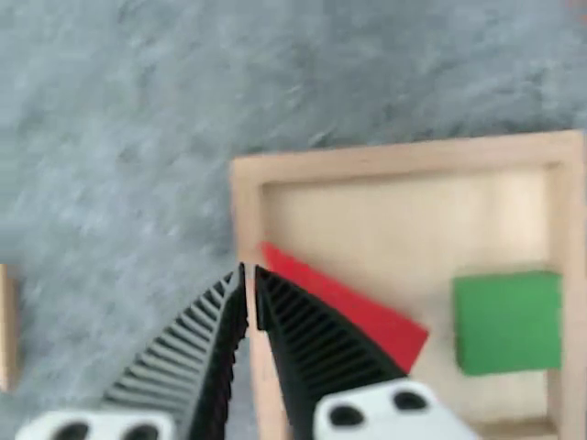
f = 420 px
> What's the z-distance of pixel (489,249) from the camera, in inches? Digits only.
5.2
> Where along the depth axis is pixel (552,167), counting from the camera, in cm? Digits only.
12.3
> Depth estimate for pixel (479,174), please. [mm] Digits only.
124
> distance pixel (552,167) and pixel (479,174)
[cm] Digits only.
2.1
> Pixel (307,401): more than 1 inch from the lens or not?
Yes.
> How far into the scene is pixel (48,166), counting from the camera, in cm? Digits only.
12.6
